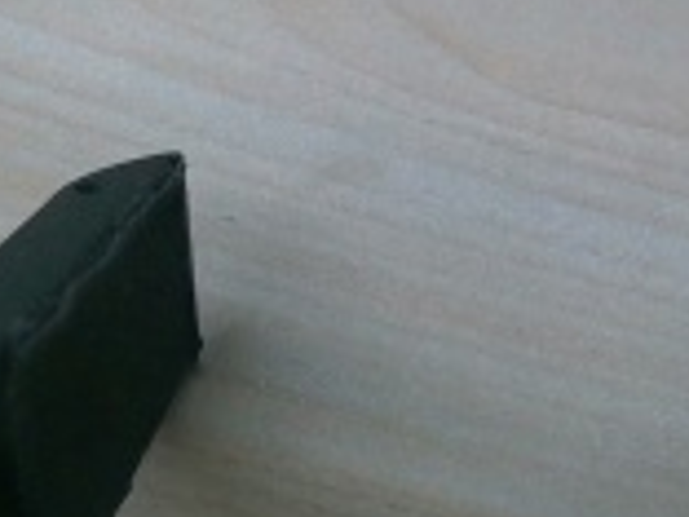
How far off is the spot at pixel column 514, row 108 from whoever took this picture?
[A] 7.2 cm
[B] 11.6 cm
[B] 11.6 cm
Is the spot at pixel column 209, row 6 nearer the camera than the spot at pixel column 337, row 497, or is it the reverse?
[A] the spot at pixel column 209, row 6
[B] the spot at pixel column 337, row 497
[B] the spot at pixel column 337, row 497
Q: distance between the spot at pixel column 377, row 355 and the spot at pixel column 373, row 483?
1.3 cm
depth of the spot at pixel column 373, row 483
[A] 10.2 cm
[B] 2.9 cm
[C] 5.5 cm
[A] 10.2 cm
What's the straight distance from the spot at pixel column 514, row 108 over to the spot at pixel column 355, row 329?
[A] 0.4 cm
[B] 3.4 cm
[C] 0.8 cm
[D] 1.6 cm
[B] 3.4 cm
